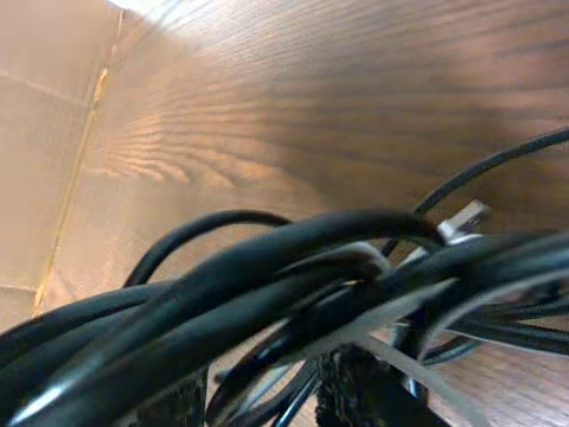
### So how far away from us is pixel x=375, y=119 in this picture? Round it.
8 in.

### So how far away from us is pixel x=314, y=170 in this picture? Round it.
9 in.

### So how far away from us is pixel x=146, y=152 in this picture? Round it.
18 in.

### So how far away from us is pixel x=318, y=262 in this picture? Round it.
3 in.

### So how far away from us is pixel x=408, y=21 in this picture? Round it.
8 in.

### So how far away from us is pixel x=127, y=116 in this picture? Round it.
22 in.

